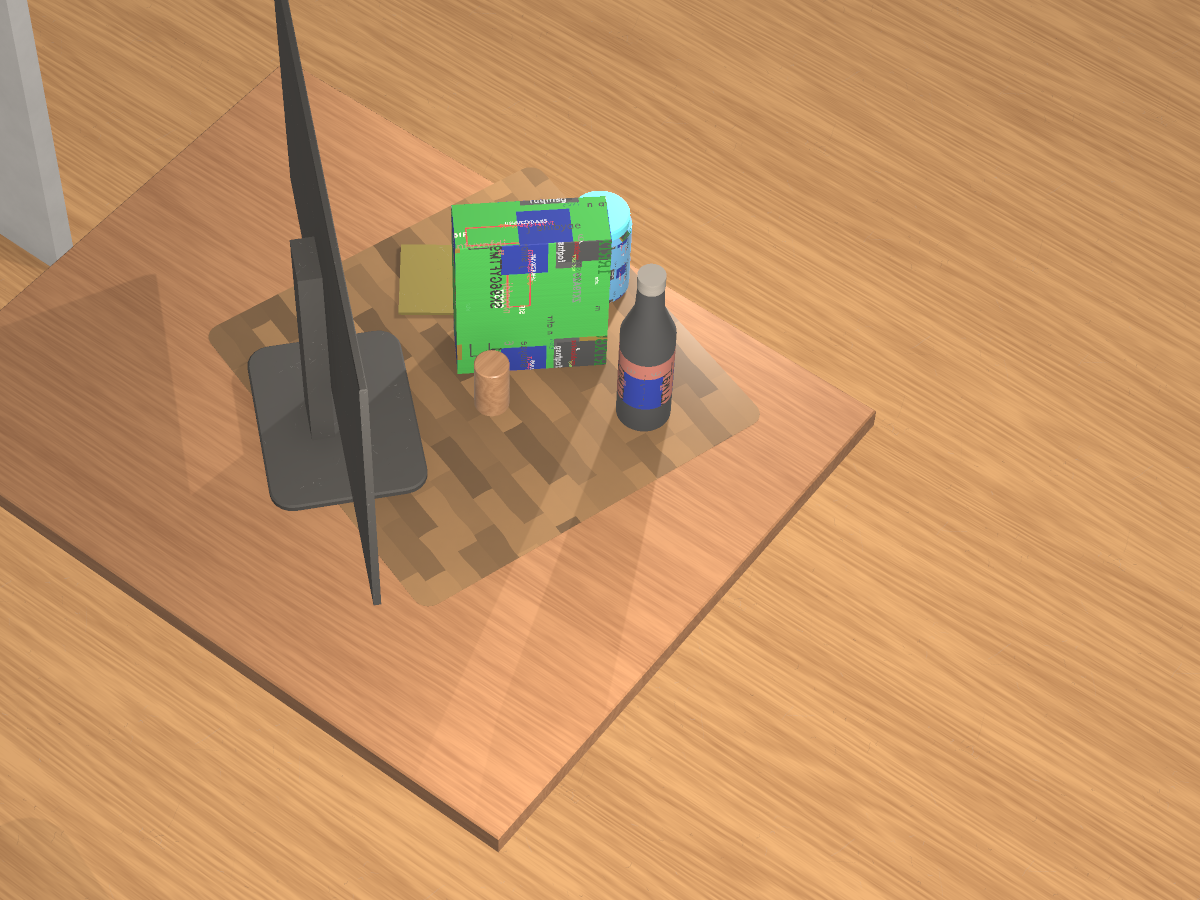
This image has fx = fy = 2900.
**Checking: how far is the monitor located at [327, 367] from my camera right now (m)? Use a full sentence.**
From the look of it, the monitor located at [327, 367] is 3.02 meters from the camera.

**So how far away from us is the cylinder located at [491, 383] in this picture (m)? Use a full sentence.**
The depth of the cylinder located at [491, 383] is 3.11 meters.

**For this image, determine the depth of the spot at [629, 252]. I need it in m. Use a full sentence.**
From the lens, the spot at [629, 252] is about 3.21 meters away.

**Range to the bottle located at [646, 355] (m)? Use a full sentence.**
The camera is separated from the bottle located at [646, 355] by 3.04 meters.

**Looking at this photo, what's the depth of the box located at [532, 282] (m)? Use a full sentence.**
In camera coordinates, the box located at [532, 282] has a depth of 3.07 meters.

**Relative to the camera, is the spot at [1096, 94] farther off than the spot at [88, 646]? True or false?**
True

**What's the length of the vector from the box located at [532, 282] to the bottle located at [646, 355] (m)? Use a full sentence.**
Taking depth into account, the box located at [532, 282] and the bottle located at [646, 355] are 0.15 meters apart.

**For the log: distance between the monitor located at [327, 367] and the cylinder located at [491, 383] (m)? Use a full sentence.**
Measured point to point, the monitor located at [327, 367] and the cylinder located at [491, 383] are 0.19 meters apart.

